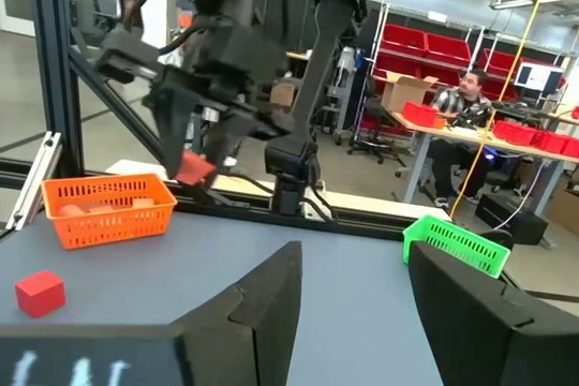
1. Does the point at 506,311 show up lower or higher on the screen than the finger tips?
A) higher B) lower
B) lower
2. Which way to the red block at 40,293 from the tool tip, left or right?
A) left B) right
A) left
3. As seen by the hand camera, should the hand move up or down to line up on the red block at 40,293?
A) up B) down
B) down
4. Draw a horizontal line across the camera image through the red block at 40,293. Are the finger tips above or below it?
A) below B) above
B) above
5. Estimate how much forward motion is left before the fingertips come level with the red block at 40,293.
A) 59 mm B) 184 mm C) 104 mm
B) 184 mm
